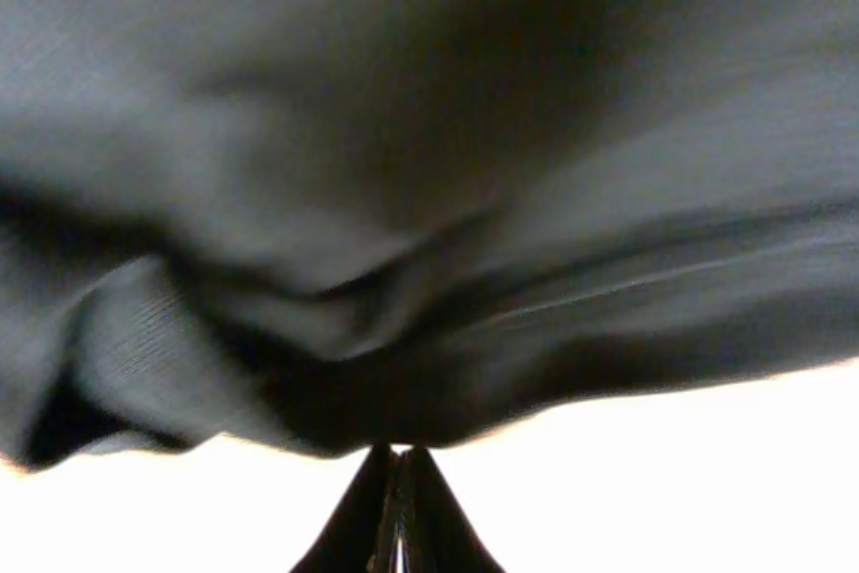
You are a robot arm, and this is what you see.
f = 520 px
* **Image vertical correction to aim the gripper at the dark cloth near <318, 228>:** up
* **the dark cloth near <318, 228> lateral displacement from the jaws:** left by 1.6 centimetres
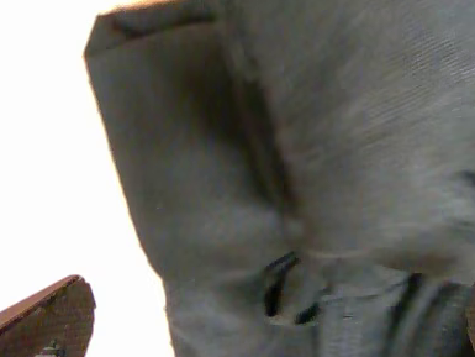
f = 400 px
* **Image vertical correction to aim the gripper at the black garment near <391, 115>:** up
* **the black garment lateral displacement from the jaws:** right by 4.0 centimetres
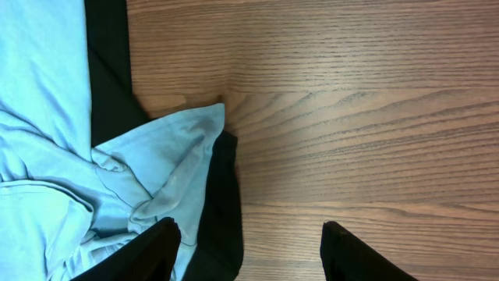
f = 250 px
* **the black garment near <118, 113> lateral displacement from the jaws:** left by 13.8 centimetres
